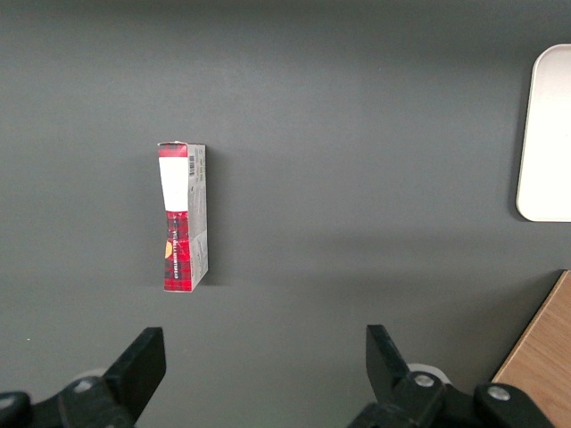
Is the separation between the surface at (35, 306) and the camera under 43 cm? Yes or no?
no
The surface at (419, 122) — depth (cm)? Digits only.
52.0
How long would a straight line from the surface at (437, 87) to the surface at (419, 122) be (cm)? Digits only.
5.5
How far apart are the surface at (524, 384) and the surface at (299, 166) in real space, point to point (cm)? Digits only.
50.8
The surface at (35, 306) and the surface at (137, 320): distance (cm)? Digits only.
16.7
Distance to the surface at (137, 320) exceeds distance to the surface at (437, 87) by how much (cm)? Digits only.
8.8
